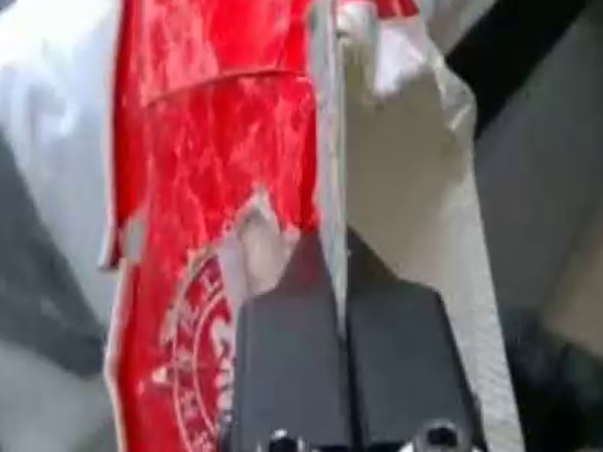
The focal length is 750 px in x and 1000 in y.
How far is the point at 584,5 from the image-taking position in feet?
3.468

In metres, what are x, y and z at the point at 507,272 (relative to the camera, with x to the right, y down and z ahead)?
(0.250, 0.042, 0.920)

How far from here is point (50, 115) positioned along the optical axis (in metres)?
0.579

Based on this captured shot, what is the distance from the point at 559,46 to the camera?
1026 millimetres

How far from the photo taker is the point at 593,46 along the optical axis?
1086mm

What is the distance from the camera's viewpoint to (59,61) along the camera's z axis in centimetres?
59.3

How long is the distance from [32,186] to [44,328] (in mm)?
82

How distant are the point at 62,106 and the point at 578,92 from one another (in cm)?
74.2

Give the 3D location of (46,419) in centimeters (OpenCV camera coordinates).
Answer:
(-19.4, 11.0, 56.5)

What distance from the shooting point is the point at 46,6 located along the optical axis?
619 millimetres

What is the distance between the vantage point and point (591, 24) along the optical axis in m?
1.090

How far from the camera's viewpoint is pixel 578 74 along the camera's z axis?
105.2 centimetres

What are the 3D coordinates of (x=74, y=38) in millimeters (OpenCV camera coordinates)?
(-186, -115, 603)

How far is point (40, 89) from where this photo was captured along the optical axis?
580 mm
